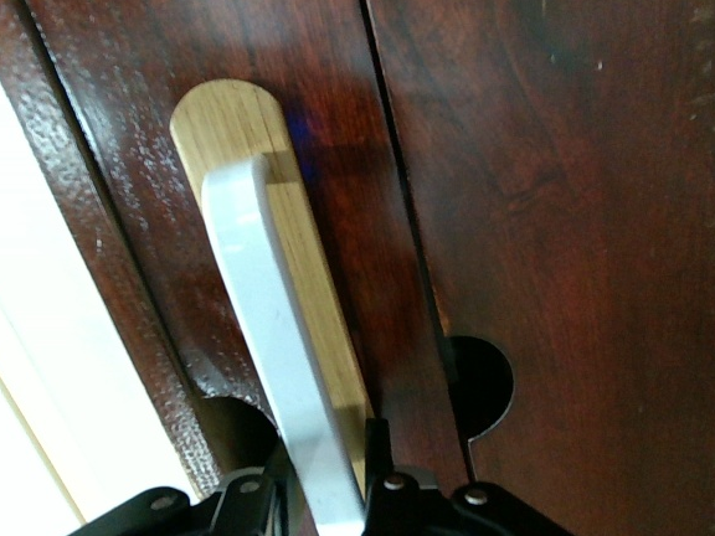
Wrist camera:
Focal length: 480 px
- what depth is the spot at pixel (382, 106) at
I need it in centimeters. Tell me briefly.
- Relative to the camera, the spot at pixel (382, 106) sits at a depth of 13.4 centimeters.
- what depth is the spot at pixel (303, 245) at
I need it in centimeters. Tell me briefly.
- Relative to the camera, the spot at pixel (303, 245) sits at a depth of 13.9 centimeters.
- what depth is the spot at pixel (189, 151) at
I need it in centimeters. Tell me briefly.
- Relative to the camera, the spot at pixel (189, 151) sits at a depth of 13.2 centimeters.
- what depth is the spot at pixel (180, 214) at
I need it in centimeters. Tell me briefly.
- Relative to the camera, the spot at pixel (180, 214) sits at a depth of 14.0 centimeters.
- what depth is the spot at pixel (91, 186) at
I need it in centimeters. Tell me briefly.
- Relative to the camera, the spot at pixel (91, 186) sits at a depth of 13.6 centimeters.
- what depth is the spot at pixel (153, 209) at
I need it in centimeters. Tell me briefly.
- Relative to the camera, the spot at pixel (153, 209) sits at a depth of 14.0 centimeters.
